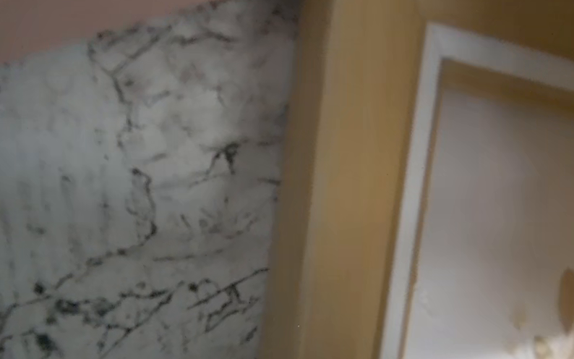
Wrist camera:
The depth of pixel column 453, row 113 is 0.097 metres.
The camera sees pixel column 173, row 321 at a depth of 0.089 metres.
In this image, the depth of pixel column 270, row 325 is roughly 0.089 metres.
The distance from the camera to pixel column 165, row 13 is 0.088 metres.
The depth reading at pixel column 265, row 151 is 0.094 metres.
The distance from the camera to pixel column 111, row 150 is 0.087 metres.
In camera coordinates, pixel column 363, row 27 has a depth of 0.079 metres.
